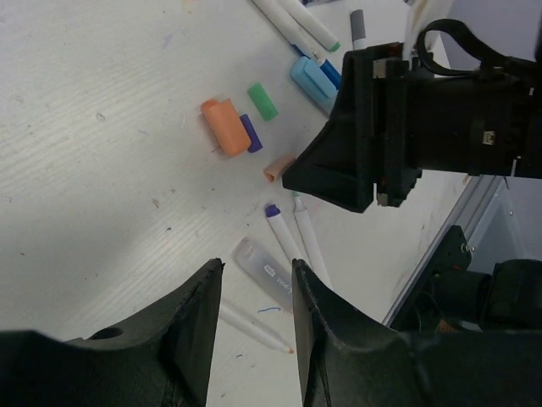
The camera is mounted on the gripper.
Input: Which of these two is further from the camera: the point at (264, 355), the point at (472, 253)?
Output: The point at (472, 253).
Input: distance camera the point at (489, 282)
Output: Roughly 0.375 metres.
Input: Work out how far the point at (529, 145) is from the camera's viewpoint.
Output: Roughly 0.163 metres.
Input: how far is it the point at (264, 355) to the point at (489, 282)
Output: Roughly 0.273 metres.
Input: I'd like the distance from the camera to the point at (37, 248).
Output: Roughly 0.189 metres.
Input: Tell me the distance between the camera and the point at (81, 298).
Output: Roughly 0.202 metres.
